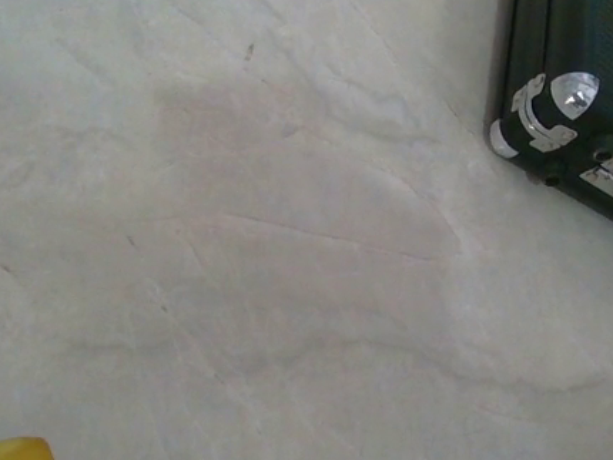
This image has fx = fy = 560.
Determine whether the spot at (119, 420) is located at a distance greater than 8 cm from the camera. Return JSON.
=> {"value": true}
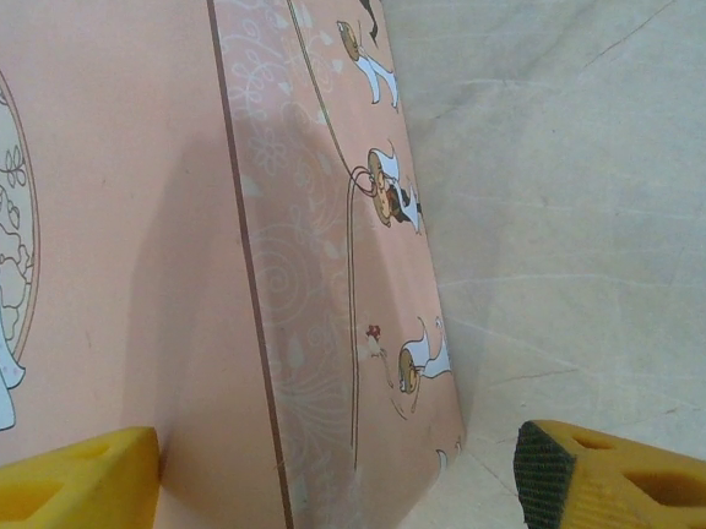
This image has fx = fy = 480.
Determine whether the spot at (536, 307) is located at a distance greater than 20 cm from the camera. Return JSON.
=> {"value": false}
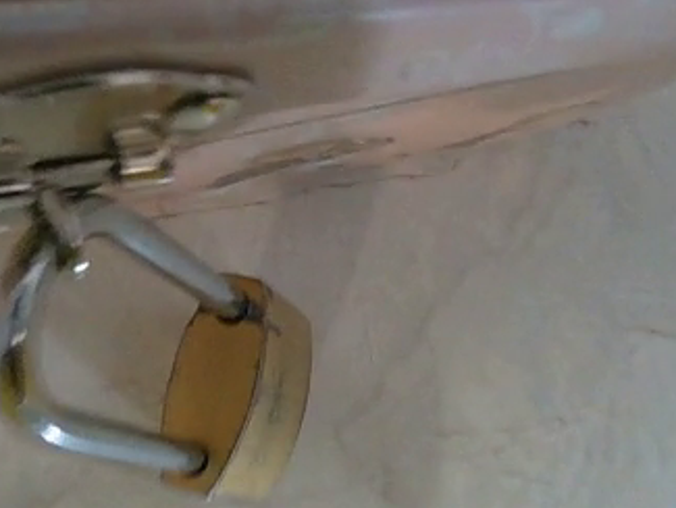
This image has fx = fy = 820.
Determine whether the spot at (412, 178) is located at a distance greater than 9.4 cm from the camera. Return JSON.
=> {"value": true}
